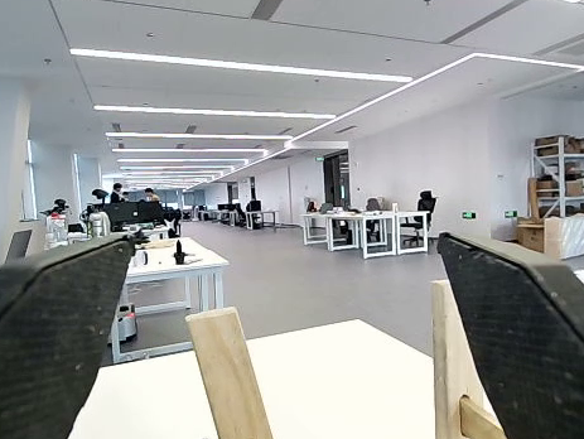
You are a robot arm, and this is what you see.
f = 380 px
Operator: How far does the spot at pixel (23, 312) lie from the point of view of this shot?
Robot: About 64 mm
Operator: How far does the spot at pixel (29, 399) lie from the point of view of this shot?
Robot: About 66 mm
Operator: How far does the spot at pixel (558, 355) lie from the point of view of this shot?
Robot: About 64 mm
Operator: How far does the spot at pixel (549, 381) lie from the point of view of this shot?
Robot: About 66 mm
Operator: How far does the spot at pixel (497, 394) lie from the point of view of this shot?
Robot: About 78 mm
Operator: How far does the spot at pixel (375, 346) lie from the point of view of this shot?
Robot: About 795 mm
